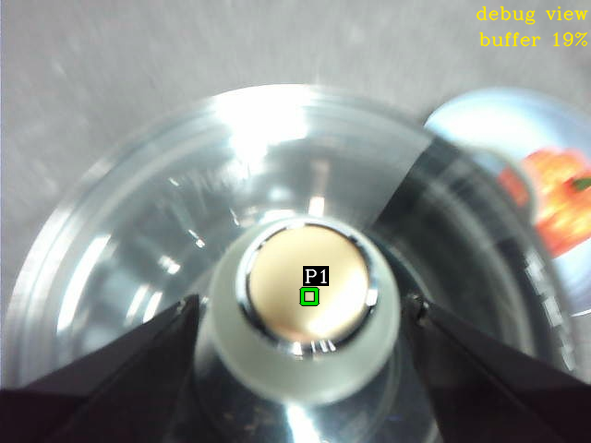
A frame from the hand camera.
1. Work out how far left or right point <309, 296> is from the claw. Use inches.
The TCP must translate sideways to align with point <309, 296>, by 0.1 in right.
